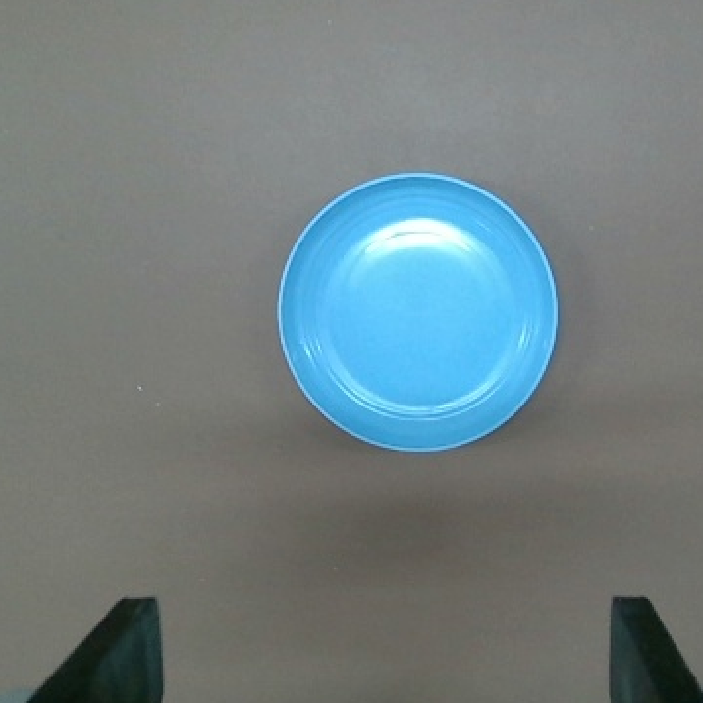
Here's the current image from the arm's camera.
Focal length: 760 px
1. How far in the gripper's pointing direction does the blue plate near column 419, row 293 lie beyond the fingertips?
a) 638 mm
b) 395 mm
b) 395 mm
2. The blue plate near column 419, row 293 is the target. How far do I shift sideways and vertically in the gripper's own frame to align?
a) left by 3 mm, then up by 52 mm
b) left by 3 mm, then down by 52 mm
a) left by 3 mm, then up by 52 mm
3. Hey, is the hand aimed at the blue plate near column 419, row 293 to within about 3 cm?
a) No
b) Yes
a) No
